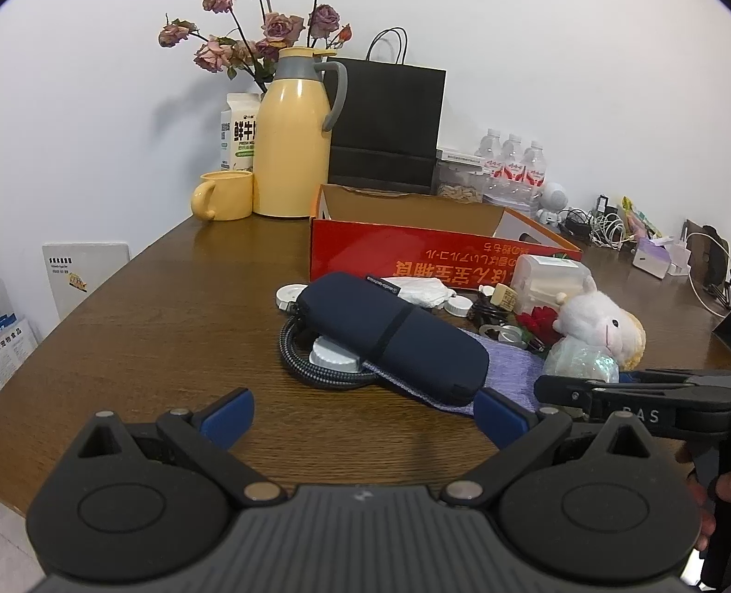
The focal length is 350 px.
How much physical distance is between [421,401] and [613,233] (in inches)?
35.40

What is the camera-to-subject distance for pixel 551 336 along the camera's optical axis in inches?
9.77

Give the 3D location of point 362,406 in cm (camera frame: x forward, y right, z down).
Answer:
(21.3, -0.2, 7.0)

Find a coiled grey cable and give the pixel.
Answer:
(316, 374)

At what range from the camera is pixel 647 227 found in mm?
803

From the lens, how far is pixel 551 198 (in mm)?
777

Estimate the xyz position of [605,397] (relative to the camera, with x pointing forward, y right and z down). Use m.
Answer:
(0.143, 0.126, 0.052)

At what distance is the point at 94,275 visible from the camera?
84.8 centimetres

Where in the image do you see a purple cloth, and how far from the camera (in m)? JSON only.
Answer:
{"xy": [510, 371], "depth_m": 0.250}

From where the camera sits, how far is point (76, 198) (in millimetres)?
746

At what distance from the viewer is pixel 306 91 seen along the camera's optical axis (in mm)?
500

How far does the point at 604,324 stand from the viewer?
19.7 cm

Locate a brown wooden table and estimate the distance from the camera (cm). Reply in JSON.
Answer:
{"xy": [149, 330], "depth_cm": 25.4}

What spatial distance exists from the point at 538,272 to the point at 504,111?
0.632 m

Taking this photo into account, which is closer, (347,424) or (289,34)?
(347,424)

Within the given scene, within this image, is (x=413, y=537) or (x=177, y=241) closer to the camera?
(x=413, y=537)

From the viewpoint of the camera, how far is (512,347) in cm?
27.3

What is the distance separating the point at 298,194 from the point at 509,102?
1.957 ft

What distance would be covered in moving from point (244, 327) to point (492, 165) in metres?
0.713

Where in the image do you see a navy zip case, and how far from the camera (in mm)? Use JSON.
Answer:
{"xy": [393, 333], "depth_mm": 221}

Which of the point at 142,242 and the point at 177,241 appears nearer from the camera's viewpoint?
the point at 177,241
